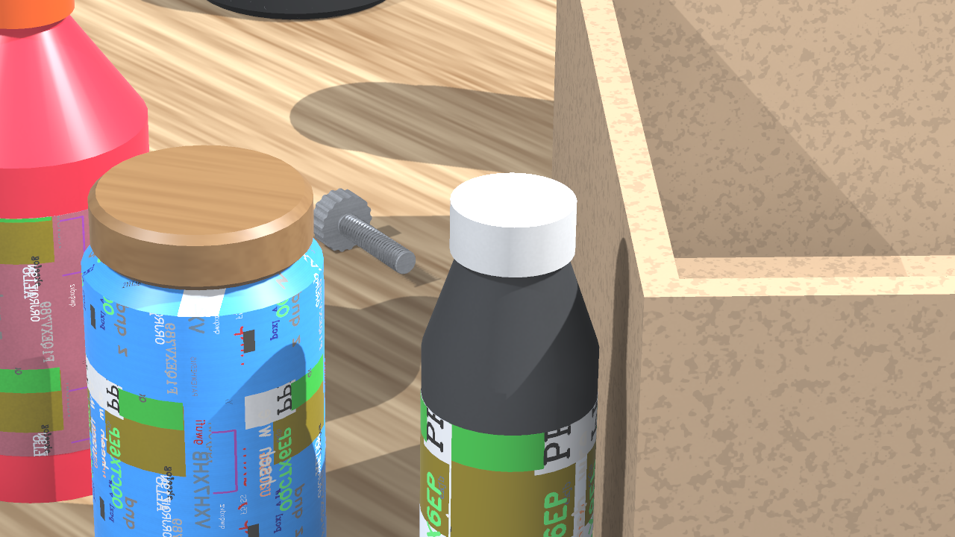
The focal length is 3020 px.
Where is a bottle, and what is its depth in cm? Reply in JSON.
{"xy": [509, 370], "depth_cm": 71.2}
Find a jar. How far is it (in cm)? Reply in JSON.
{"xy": [205, 347], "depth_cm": 73.7}
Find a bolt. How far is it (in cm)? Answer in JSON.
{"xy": [354, 228], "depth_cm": 96.3}
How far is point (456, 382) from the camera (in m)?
0.72
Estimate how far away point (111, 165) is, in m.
0.80
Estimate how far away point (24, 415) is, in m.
0.82
